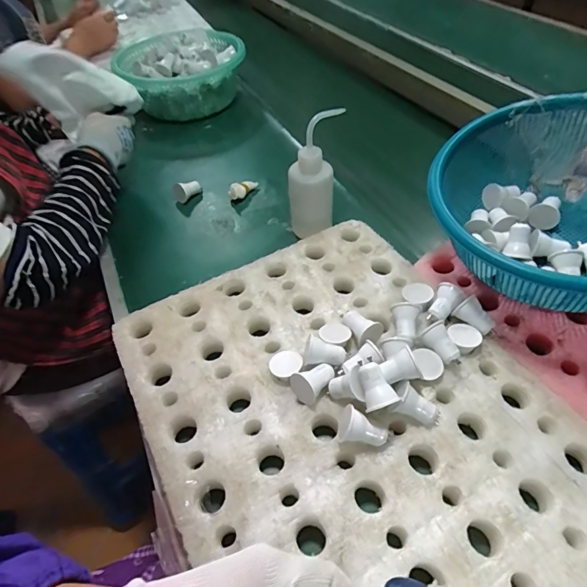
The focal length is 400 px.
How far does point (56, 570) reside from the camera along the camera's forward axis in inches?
9.57

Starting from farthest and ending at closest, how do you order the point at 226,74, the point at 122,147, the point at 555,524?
the point at 226,74 > the point at 122,147 > the point at 555,524

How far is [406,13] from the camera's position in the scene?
52.43 inches

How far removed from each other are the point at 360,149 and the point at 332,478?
3.524ft

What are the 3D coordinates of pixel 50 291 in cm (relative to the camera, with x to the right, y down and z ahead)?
(-31.6, -0.2, 51.7)

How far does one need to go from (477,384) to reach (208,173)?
58.6 cm

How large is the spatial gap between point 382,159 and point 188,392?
1.08 meters

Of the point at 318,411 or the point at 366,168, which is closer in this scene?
the point at 318,411

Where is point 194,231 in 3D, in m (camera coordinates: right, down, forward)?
(-0.160, -0.099, 0.642)

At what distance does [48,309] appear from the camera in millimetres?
586

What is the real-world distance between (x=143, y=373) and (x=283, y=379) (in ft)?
0.50

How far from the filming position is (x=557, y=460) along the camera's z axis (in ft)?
1.16

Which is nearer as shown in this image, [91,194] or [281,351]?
[281,351]

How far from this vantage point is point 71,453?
0.79 m

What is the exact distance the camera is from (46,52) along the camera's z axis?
1.674 feet

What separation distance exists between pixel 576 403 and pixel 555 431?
37 millimetres

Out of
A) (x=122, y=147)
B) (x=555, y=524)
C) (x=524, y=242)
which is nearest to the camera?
(x=555, y=524)

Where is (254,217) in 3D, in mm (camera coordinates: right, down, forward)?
(-64, -125, 653)

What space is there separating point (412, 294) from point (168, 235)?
15.06 inches

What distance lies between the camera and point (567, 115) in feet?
1.60

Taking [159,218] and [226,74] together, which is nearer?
[159,218]

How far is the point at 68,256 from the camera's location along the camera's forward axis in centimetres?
51.9

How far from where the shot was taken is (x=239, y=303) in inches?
19.30
